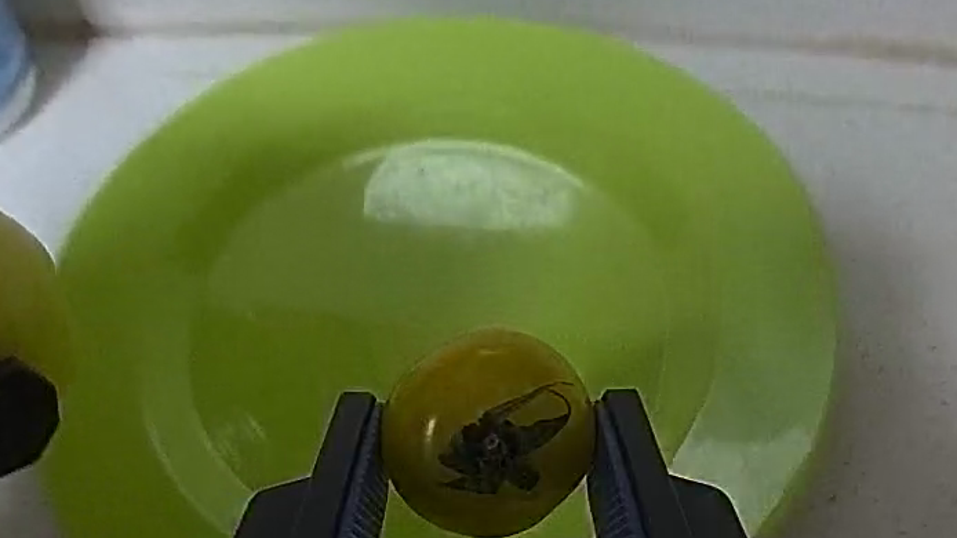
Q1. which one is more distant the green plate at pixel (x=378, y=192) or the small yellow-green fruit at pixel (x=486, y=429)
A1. The green plate

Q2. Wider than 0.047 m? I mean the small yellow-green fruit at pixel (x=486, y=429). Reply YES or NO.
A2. NO

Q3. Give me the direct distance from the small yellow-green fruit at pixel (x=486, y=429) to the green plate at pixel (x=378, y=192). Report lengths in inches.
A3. Approx. 6.5 in

